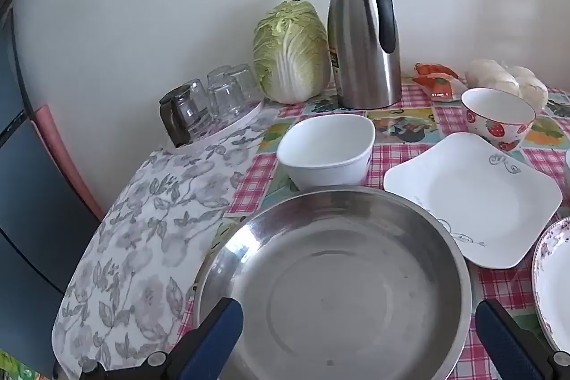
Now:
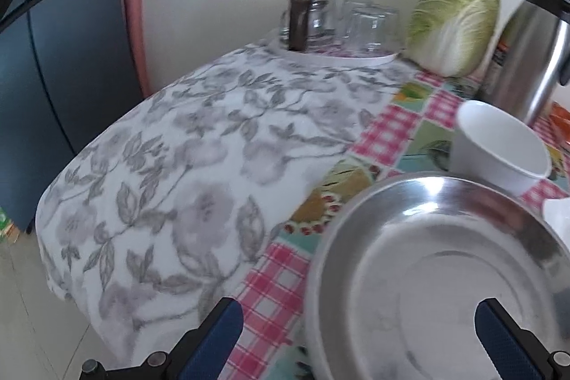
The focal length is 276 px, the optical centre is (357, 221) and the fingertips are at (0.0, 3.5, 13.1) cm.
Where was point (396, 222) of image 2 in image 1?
[251, 256]
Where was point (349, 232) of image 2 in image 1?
[215, 283]
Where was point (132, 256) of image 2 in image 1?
[118, 345]
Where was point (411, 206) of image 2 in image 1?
[260, 239]
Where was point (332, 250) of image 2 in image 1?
[202, 303]
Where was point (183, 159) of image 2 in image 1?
[128, 269]
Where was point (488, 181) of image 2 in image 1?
[323, 185]
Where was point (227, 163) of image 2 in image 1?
[153, 261]
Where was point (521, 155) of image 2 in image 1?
[344, 148]
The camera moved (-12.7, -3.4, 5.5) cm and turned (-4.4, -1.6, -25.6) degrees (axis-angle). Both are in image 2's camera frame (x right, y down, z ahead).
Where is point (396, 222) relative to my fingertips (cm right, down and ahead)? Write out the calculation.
Match in image 1: (251, 256)
Lens distortion: small
With the camera's turn undone = (251, 256) rotated by (4.4, 1.6, 25.6) degrees = (260, 188)
Disparity in x = 260 - 396 = -136 px
Pixels from centre = 260 - 357 = -97 px
Depth = (focal length · move right - pixels from centre · move ahead) / disparity = (276 · (-12.7) - (-97) · 5.5) / (-136) = (-3505.2 - (-533.5)) / (-136) = -2971.7 / (-136) = 21.9 cm
Right of the camera = (x - centre x) · depth / focal length = (396 - 357) · 21.9 / 276 = 3.1 cm
Down from the camera = (y - centre y) · depth / focal length = (222 - 221) · 21.9 / 276 = 0.1 cm
From the fingertips = (right, down, depth) - fingertips = (3.1, 0.1, 21.9) - (0.0, 3.5, 13.1) = (3.1, -3.4, 8.8) cm
Would closing now pinch that exact spot? no
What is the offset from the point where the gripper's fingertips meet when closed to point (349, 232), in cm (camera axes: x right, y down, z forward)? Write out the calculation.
Match in image 1: (215, 283)
Lens distortion: too large to triangulate
Depth ≈ 18.5 cm
Right of the camera = (x - centre x) · depth / focal length = (349 - 357) · 18.5 / 276 = -0.5 cm
Down from the camera = (y - centre y) · depth / focal length = (232 - 221) · 18.5 / 276 = 0.7 cm
From the fingertips = (right, down, depth) - fingertips = (-0.5, 0.7, 18.5) - (0.0, 3.5, 13.1) = (-0.5, -2.8, 5.4) cm
Would closing now pinch that exact spot? no
